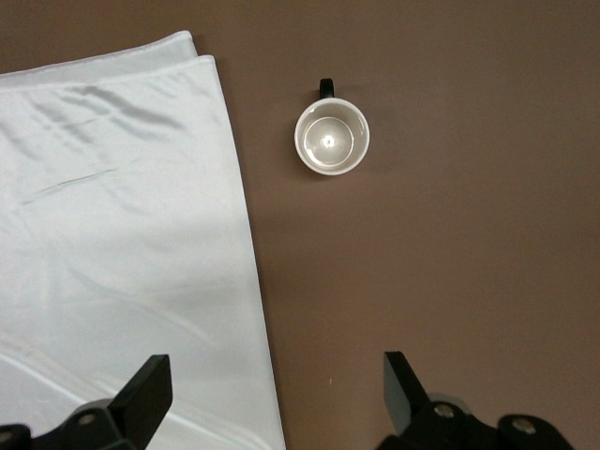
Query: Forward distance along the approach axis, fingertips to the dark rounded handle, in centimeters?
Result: Roughly 34.8 cm.
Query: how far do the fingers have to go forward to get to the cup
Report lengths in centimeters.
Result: Roughly 38.2 cm.
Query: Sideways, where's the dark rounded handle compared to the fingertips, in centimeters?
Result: 4.6 cm right.
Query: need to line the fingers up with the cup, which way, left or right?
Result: Right.
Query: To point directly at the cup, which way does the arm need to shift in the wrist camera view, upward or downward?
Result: Up.
